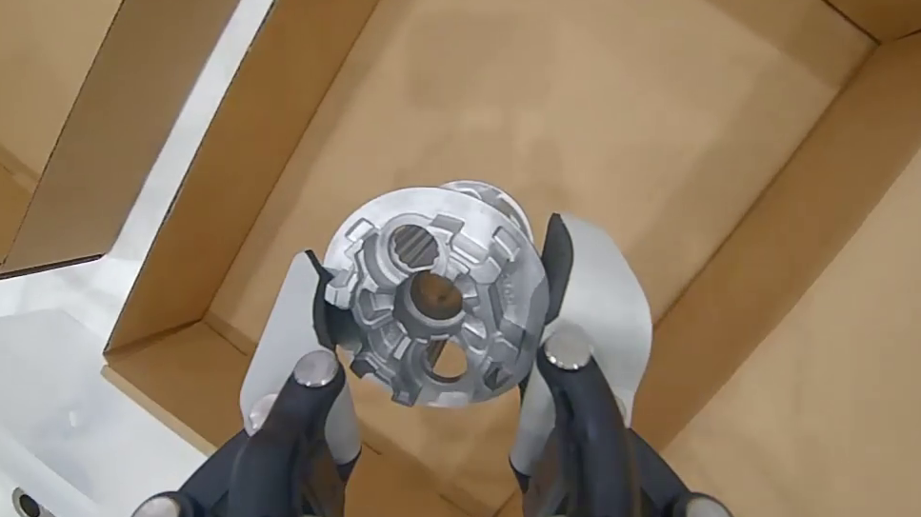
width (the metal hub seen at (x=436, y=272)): 4.8 cm
